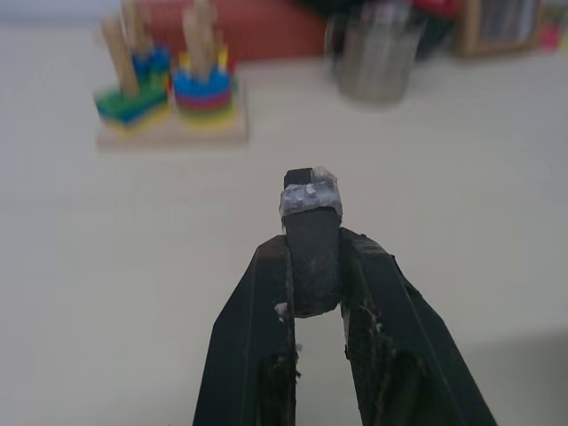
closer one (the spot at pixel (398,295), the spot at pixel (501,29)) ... The spot at pixel (398,295)
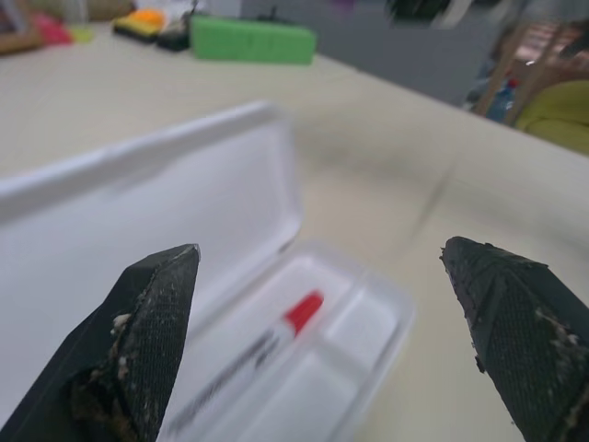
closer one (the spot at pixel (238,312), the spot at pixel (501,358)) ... The spot at pixel (501,358)
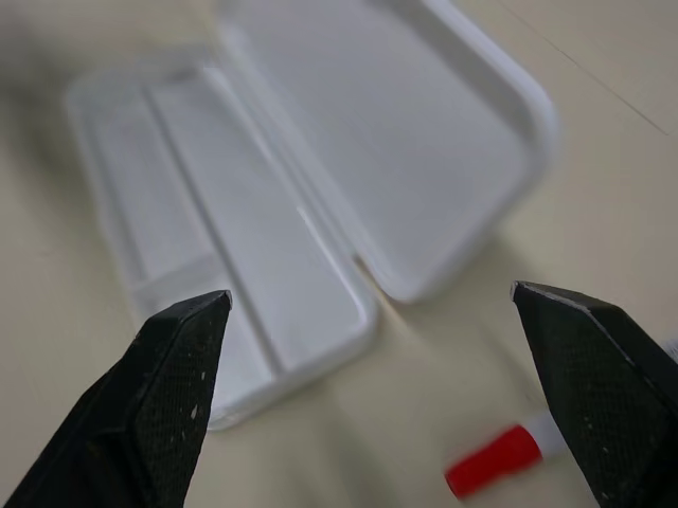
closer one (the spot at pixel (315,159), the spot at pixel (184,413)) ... The spot at pixel (184,413)
